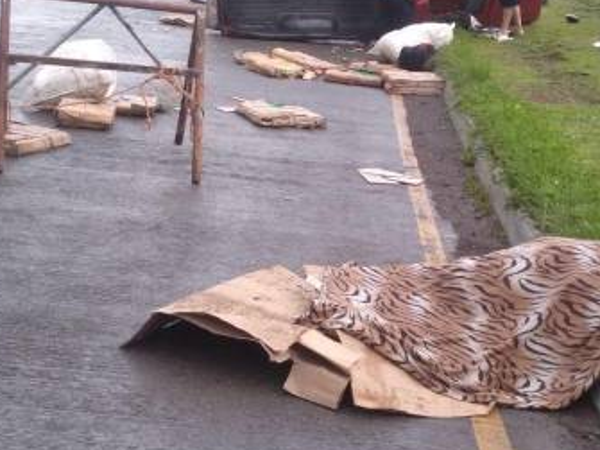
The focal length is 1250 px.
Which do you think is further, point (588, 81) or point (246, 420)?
point (588, 81)

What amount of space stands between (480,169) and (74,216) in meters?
3.35

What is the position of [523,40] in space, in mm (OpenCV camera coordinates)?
(3128, -2579, 17383)

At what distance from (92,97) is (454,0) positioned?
27.0ft

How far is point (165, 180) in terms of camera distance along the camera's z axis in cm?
837

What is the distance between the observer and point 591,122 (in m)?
10.9

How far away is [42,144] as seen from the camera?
878 centimetres

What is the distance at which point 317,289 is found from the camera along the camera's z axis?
18.7 feet

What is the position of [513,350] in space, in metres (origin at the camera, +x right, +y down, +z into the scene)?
(0.91, 0.53, 5.31)

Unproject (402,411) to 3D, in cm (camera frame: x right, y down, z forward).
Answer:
(40, 73, 490)

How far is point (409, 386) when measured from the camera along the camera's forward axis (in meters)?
5.08

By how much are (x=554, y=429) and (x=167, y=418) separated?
4.99 feet

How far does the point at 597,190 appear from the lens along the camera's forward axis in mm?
7898

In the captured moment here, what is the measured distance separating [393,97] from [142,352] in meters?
8.47

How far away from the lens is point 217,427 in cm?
461

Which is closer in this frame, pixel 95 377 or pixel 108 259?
pixel 95 377

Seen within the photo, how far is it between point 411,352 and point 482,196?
11.9ft

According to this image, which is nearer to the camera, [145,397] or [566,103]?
[145,397]

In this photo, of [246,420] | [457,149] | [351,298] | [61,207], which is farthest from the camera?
[457,149]

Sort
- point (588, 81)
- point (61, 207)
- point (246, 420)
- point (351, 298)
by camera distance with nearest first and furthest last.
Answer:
point (246, 420) < point (351, 298) < point (61, 207) < point (588, 81)

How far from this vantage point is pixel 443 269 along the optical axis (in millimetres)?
5772

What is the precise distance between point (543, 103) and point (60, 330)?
299 inches

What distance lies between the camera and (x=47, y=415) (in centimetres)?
462
